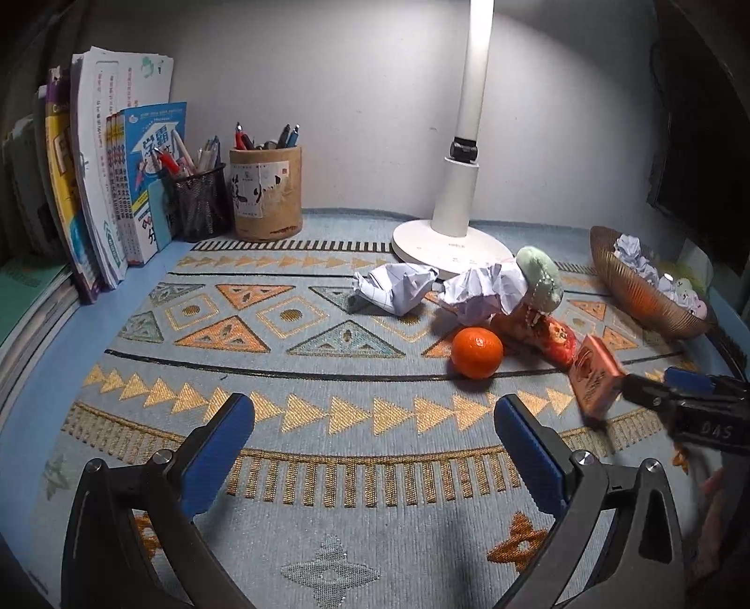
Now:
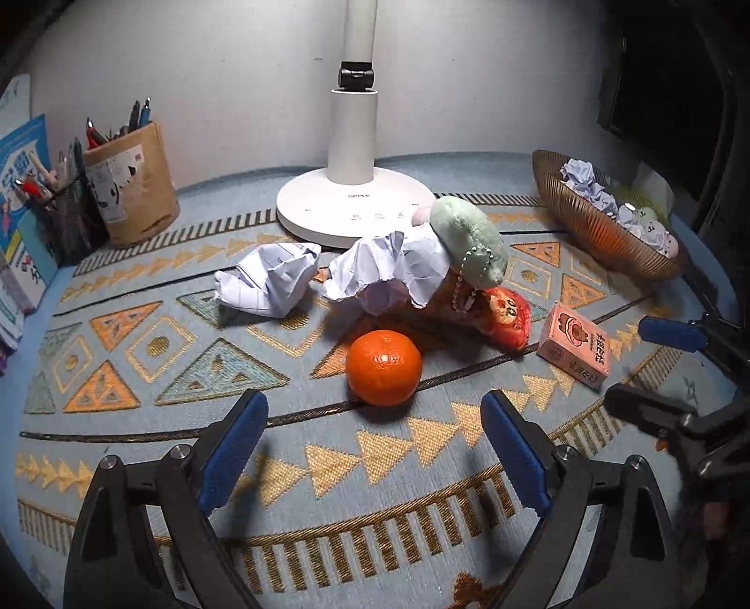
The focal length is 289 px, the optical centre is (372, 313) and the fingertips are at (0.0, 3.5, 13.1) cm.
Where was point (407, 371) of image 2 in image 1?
[494, 354]
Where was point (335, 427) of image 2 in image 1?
[436, 389]
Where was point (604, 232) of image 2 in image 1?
[642, 294]
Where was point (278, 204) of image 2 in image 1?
[395, 239]
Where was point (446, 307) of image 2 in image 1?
[518, 325]
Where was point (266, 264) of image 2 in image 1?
[392, 276]
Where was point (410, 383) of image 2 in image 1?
[496, 362]
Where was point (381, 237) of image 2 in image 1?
[484, 268]
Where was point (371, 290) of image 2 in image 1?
[471, 303]
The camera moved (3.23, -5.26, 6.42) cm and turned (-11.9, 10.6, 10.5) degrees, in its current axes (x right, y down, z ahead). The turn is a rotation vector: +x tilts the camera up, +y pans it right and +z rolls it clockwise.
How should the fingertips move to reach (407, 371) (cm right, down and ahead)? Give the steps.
In image 1: (494, 354)
Lens distortion: small
Without the rotation = (494, 354) rotated by (11.9, -10.6, -10.5) degrees = (435, 276)
Parallax in y = 276 - 371 = -95 px
Pixels from centre = 276 - 313 = -37 px
Depth = (focal length · move down - pixels from centre · move ahead) / parallax = (289 · (-5.26) - (-37) · 6.42) / (-95) = (-1520.14 - (-237.54)) / (-95) = -1282.6 / (-95) = 13.5 cm
Right of the camera = (x - centre x) · depth / focal length = (407 - 372) · 13.5 / 289 = 1.6 cm
Down from the camera = (y - centre y) · depth / focal length = (371 - 313) · 13.5 / 289 = 2.7 cm
Offset = (right, down, depth) - fingertips = (1.6, 2.7, 13.5) - (0.0, 3.5, 13.1) = (1.6, -0.8, 0.4) cm
Would closing now pinch that exact spot? maybe
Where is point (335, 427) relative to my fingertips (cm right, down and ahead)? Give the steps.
In image 1: (436, 389)
Lens distortion: small
Without the rotation = (436, 389) rotated by (11.9, -10.6, -10.5) degrees = (387, 319)
Parallax in y = 319 - 427 = -108 px
Pixels from centre = 319 - 313 = 6 px
Depth = (focal length · move down - pixels from centre · move ahead) / parallax = (289 · (-5.26) - 6 · 6.42) / (-108) = (-1520.14 - 38.52) / (-108) = -1558.66 / (-108) = 14.4 cm
Right of the camera ≈ -2.0 cm
Down from the camera ≈ 6.1 cm
Offset = (right, down, depth) - fingertips = (-2.0, 6.1, 14.4) - (0.0, 3.5, 13.1) = (-2.0, 2.6, 1.3) cm
Would closing now pinch that exact spot? no
